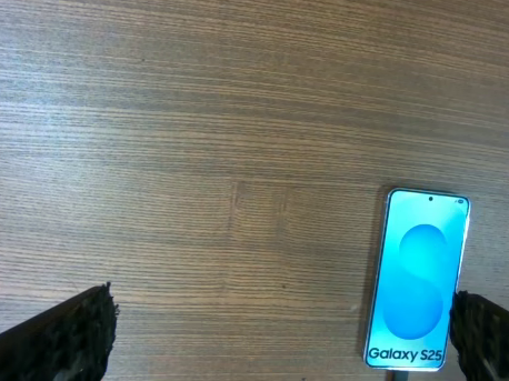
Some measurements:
- Would you say the phone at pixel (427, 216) is less than 40 cm from the gripper's fingertips? Yes or no?
- Yes.
